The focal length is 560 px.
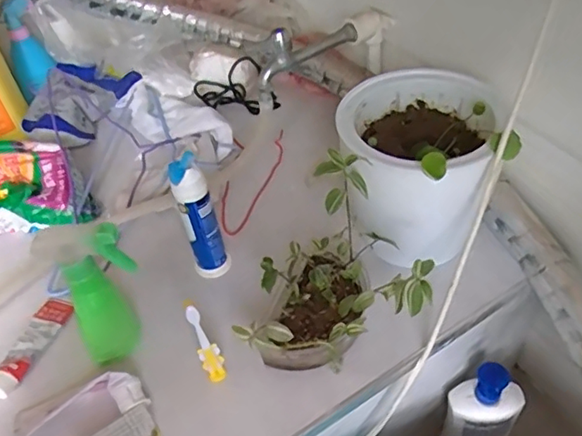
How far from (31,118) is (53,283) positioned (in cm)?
34.9

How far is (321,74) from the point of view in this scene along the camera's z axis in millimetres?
879

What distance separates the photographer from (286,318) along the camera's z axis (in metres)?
0.602

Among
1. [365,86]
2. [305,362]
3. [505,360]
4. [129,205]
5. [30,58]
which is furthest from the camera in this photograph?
[30,58]

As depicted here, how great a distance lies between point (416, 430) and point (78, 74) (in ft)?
2.550

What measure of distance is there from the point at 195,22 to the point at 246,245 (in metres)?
0.462

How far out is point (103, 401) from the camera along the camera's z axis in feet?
1.903

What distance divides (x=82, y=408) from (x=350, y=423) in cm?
28.8

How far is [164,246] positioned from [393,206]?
32.7 cm

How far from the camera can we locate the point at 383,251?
65.0cm

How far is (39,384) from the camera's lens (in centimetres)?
62.4

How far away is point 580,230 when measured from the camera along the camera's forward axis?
654 millimetres

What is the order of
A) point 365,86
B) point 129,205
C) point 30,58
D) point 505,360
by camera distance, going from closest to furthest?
point 365,86 < point 129,205 < point 505,360 < point 30,58

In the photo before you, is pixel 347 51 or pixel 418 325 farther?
pixel 347 51

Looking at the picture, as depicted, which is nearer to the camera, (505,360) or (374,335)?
(374,335)

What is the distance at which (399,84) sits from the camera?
25.67 inches

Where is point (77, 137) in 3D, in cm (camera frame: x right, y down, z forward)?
(-35.0, -13.2, 92.1)

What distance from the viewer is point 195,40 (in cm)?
100.3

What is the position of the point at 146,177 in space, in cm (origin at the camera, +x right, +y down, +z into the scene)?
(-21.2, -5.9, 82.2)

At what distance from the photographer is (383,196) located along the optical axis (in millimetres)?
588

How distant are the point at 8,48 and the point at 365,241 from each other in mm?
712

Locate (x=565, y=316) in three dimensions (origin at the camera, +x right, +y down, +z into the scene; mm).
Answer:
(296, 106, 606)

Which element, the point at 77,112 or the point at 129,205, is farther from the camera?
the point at 77,112
